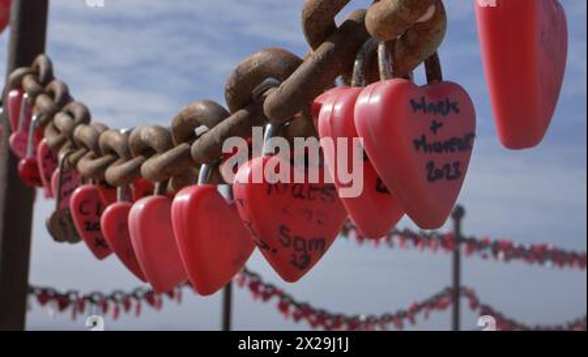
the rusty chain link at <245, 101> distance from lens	52.4 centimeters
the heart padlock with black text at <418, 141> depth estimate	43.5 centimeters
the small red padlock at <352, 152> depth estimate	44.9 centimeters
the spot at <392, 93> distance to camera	43.0 centimeters
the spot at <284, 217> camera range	50.9 centimeters
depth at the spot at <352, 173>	45.9 centimeters
